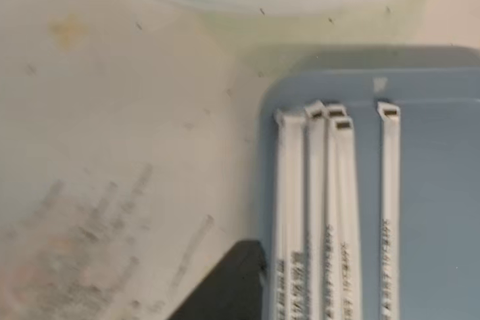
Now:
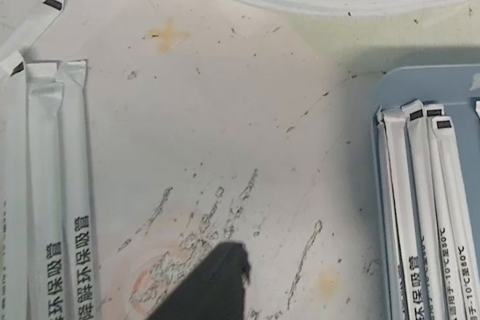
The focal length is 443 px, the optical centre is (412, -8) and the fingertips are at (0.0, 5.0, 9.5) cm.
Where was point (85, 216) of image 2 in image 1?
out of view
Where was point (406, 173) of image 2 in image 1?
[299, 172]
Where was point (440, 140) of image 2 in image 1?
[337, 140]
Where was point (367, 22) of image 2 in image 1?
[280, 19]
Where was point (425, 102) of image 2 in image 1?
[327, 103]
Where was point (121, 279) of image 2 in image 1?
[3, 270]
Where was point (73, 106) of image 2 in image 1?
out of view
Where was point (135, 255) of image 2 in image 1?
[18, 248]
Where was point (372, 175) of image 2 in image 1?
[266, 173]
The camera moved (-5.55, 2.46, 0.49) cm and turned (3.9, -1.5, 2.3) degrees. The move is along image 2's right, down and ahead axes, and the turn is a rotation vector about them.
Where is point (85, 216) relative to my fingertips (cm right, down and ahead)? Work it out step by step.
Same point in image 1: out of view, so can't triangulate
Estimated depth ≈ 22.5 cm
Right of the camera ≈ -16.6 cm
Down from the camera ≈ 10.6 cm
Offset = (right, down, depth) − fingertips = (-16.6, 10.6, 22.5) − (0.0, 5.0, 9.5) = (-16.6, 5.6, 13.0) cm
Is that point where the fingertips would close? no
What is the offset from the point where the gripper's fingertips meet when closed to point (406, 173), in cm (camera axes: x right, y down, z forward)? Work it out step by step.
Same point in image 1: (299, 172)
Lens distortion: small
Corrected for the turn = (299, 172) rotated by (-3.9, 1.5, -2.3) degrees = (316, 211)
Shift in x = 316 − 406 = -90 px
Pixels from centre = 316 − 412 = -96 px
Depth = (focal length × move right − pixels from centre × move ahead) / shift = (443 × (-5.55) − (-96) × 0.49) / (-90) = (-2458.65 − (-47.04)) / (-90) = -2411.61 / (-90) = 26.8 cm
Right of the camera ≈ -0.4 cm
Down from the camera ≈ 10.2 cm
Offset = (right, down, depth) − fingertips = (-0.4, 10.2, 26.8) − (0.0, 5.0, 9.5) = (-0.4, 5.2, 17.3) cm
Is that point where the fingertips would close? no
